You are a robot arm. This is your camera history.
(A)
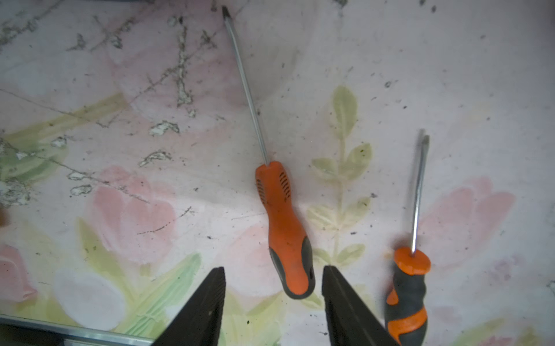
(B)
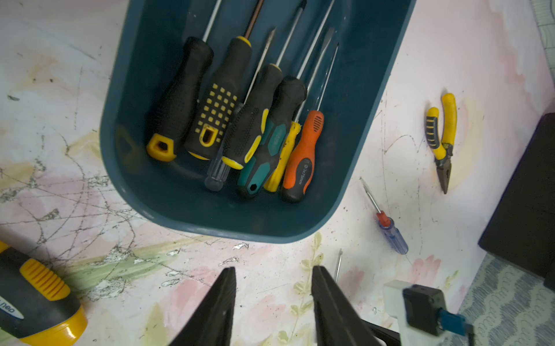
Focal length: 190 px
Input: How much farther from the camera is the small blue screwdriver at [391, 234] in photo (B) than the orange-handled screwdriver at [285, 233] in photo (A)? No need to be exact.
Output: 0.18 m
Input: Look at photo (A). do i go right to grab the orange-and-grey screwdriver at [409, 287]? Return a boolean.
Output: true
